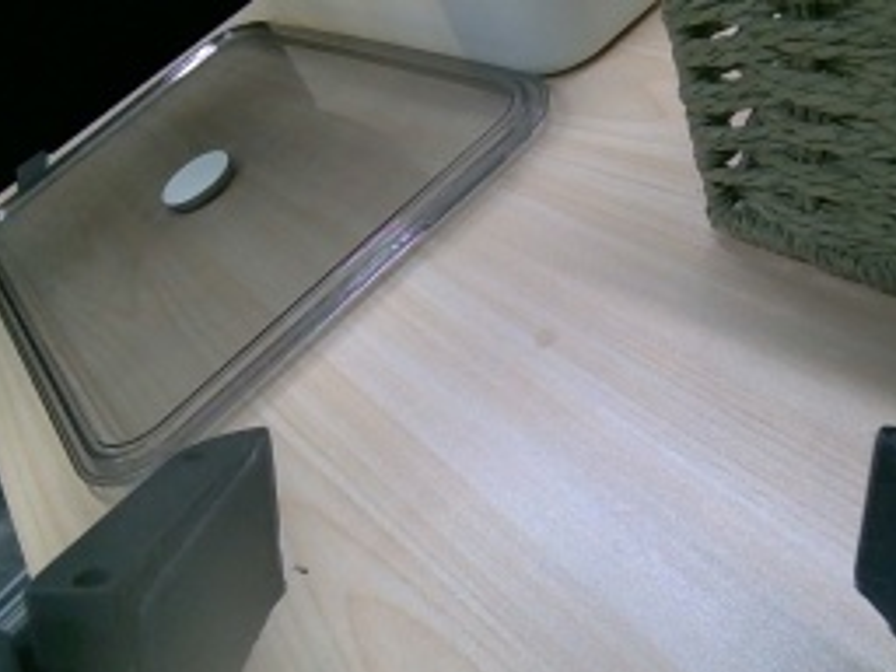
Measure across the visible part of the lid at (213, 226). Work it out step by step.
Real span ≈ 20.4 cm
Edge pixels: (32, 375), (422, 56)
Apparent span = √((422 − 32)² + (375 − 56)²) = 504 px
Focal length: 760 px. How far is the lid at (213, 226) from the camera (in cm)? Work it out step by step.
Depth = focal length × real span / apparent span = 760 × 20.4 / 504 = 30.8 cm
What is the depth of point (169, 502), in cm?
7.8
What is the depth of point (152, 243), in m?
0.326
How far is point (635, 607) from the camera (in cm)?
14.7
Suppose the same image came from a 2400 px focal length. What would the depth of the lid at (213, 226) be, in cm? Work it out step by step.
Depth = focal length × real span / apparent span = 2400 × 20.4 / 504 = 97.1 cm
